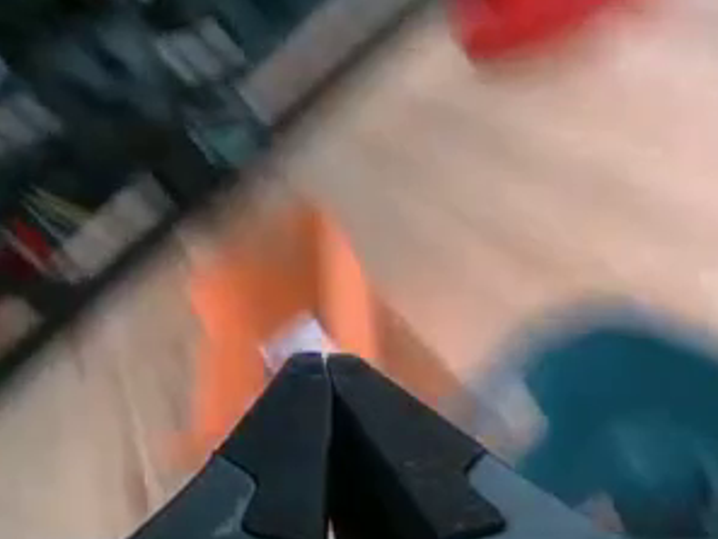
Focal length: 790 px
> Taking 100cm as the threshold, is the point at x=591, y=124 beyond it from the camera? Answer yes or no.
No.
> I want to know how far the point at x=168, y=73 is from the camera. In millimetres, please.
468mm.
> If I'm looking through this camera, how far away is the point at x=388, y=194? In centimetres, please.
51.7cm.
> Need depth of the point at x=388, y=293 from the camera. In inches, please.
17.4in.
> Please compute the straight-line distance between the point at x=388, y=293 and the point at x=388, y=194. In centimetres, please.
9.8cm.
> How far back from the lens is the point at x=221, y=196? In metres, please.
0.679m.
